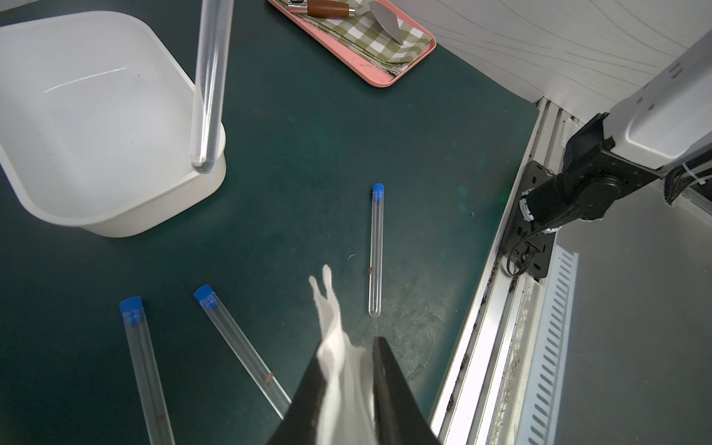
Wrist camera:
With col = int(2 * x / width), which index would the tube at x=132, y=306 get, column 0 or column 1? Answer: column 0
From the camera's view, to sweep the tube at x=132, y=306 away from the gripper, do you sweep to the right? Answer: no
